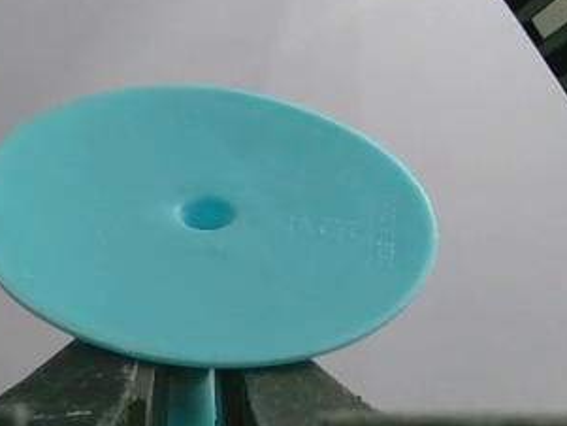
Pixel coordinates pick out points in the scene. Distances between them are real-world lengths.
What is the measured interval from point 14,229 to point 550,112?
2.507 ft

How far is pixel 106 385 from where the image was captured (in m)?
0.086

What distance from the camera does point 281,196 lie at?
0.113 m

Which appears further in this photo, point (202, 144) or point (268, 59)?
point (268, 59)

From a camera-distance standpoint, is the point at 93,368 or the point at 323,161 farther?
the point at 323,161

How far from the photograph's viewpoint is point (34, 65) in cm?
78.7

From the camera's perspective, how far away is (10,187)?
10.8 centimetres

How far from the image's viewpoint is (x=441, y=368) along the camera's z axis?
2.499ft

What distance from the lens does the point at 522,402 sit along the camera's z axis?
76.1 cm

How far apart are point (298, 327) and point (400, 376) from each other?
69.3 centimetres

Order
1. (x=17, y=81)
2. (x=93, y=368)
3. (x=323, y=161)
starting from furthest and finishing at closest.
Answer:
(x=17, y=81) > (x=323, y=161) > (x=93, y=368)

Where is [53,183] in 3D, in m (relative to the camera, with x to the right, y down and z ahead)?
(-0.035, -0.004, 0.110)

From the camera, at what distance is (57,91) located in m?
0.784

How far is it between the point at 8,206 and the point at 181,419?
3.9 centimetres

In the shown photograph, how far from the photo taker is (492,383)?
76.2 centimetres

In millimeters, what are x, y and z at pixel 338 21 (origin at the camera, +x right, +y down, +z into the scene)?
(57, -206, 800)

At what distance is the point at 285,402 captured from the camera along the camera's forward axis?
8.3 centimetres

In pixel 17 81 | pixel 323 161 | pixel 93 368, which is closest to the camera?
pixel 93 368

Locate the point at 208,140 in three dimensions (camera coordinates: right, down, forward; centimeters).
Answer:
(-1.3, -1.2, 12.4)

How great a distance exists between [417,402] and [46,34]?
1.815 ft

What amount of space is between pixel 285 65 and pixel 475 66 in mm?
199

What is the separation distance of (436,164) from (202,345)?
708 millimetres
